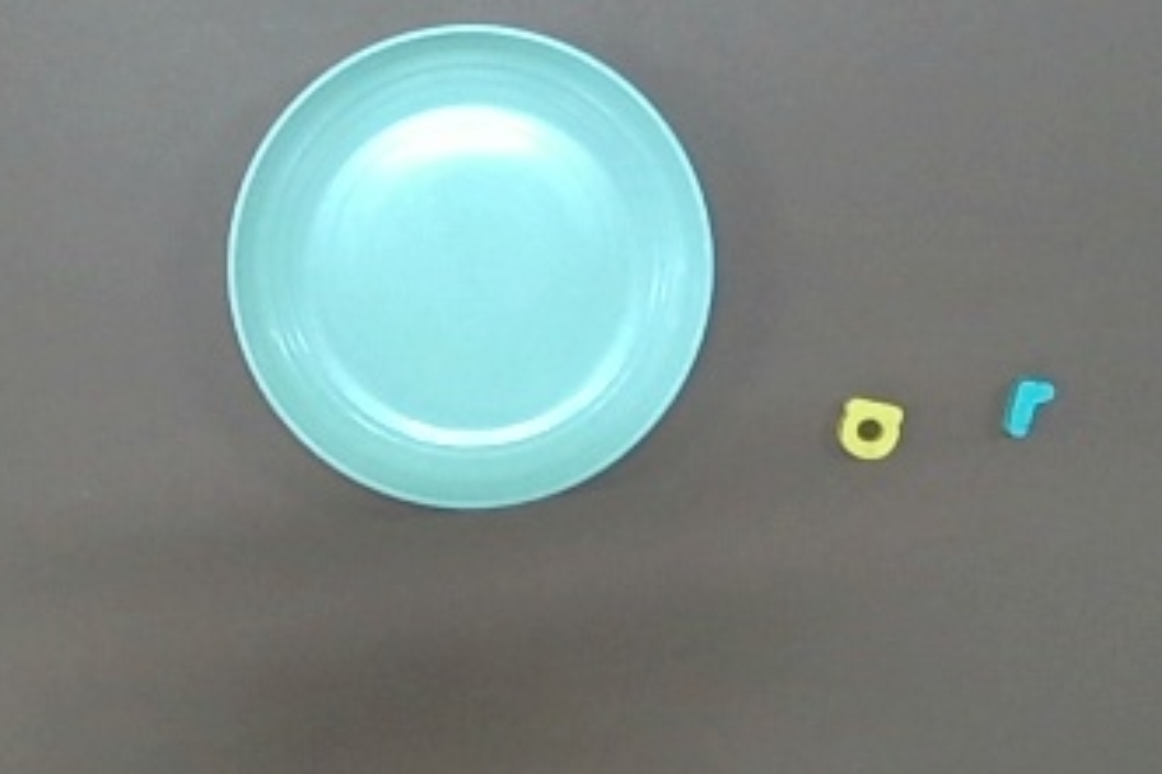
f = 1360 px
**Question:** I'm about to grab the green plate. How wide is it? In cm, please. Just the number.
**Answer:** 19.7

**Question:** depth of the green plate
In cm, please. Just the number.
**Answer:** 57.0

